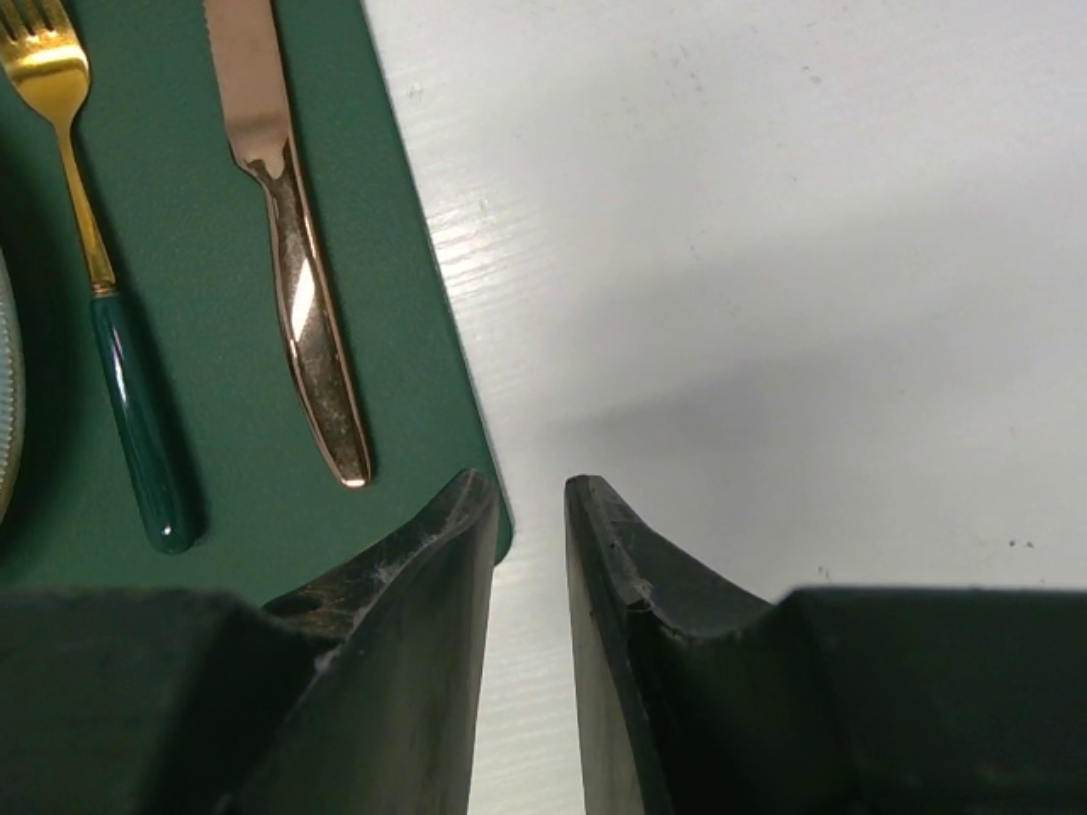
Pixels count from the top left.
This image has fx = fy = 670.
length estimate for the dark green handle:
8.0 cm
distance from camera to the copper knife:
18.7 cm
